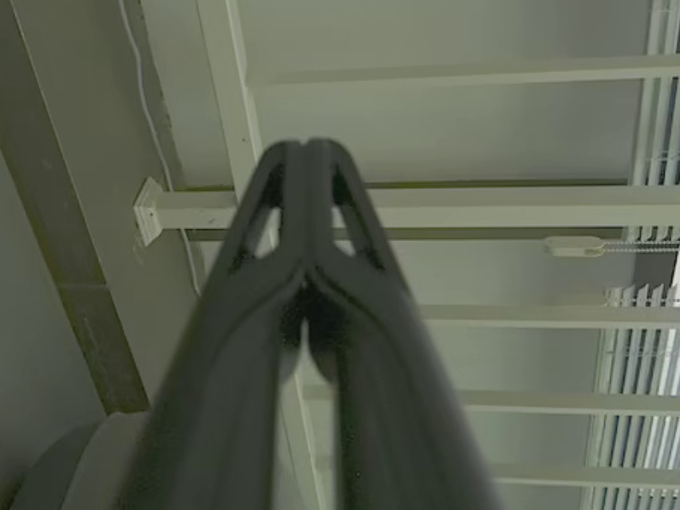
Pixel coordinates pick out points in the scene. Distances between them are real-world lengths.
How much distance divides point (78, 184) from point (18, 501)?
0.35 meters

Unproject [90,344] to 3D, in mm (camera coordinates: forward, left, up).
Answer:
(1009, 342, -122)

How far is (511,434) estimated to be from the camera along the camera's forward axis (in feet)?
4.45

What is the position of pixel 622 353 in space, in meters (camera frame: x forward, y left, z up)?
(1.199, -0.431, -0.146)

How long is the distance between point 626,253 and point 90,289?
77.8 cm

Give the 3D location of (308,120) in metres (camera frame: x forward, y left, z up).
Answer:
(1.149, 0.050, 0.215)

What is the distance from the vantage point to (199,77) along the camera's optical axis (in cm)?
112.1

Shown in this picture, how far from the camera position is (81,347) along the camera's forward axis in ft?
3.32

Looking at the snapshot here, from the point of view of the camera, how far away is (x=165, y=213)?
1.04 metres

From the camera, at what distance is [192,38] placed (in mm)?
1076

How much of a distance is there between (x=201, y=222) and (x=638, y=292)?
66.3 cm

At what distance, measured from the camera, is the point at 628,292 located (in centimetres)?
117.5

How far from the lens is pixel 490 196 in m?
1.00

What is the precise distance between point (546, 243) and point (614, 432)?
37.7 cm

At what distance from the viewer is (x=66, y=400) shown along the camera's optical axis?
980 millimetres

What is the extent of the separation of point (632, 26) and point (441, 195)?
38.0 cm

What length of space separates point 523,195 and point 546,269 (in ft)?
0.96

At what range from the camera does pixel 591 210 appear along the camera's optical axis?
97.5 centimetres
